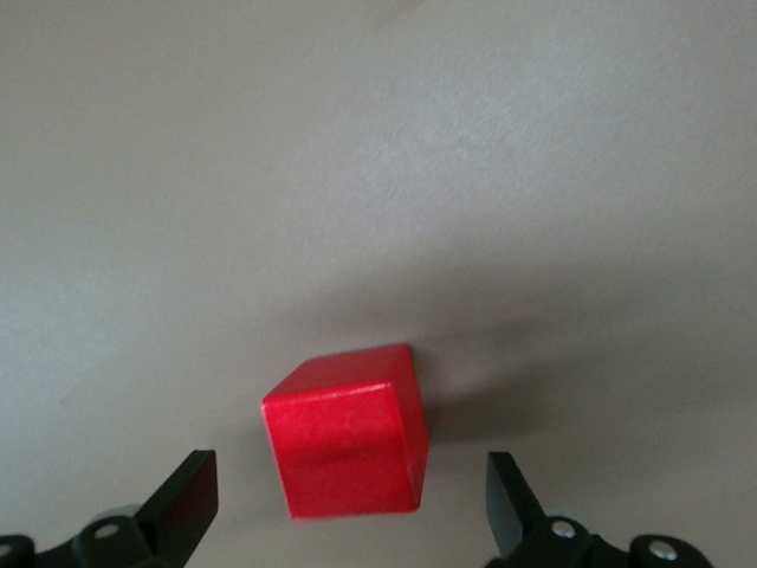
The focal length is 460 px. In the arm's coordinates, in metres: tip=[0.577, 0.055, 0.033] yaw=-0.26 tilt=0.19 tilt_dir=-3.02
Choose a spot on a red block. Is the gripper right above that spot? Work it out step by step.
Red block: pixel (345, 423)
Going straight down, the gripper lands at: (353, 462)
Error right in the picture ≈ 0.000 m
Error up in the picture ≈ 0.020 m
Picture right, in the arm's axes = (cos(yaw), sin(yaw)) = (cos(-0.26), sin(-0.26)) = (0.966, -0.257)
Picture up, in the arm's axes = (-sin(yaw), cos(yaw)) = (0.257, 0.966)
Move = error right * picture right + error up * picture up = 0.000 * (0.966, -0.257) + 0.020 * (0.257, 0.966) = (0.005, 0.019) m
Target = tip + move = (0.577, 0.055) + (0.005, 0.019) = (0.582, 0.074) m
Length of the move = sqrt(0.005^2 + 0.019^2) = 0.01965 m
Lined up (within 0.02 m)? 0.01965 < 0.02, so yes
